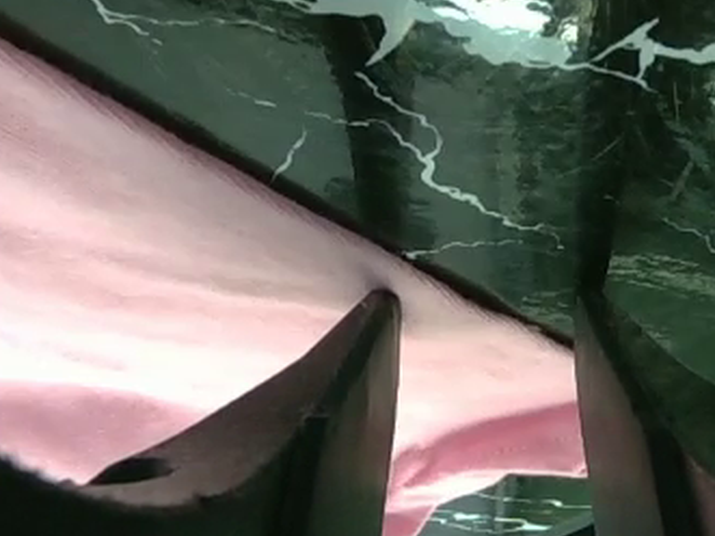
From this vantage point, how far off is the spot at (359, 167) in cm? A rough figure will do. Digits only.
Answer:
12
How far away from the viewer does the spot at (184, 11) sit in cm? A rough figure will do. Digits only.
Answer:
9
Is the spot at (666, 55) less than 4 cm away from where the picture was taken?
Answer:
no
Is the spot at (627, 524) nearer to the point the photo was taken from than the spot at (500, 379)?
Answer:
yes
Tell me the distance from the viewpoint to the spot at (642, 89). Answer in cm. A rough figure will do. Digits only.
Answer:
10
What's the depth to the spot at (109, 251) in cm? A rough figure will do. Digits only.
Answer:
14
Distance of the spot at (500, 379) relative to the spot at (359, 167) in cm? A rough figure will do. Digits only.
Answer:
7
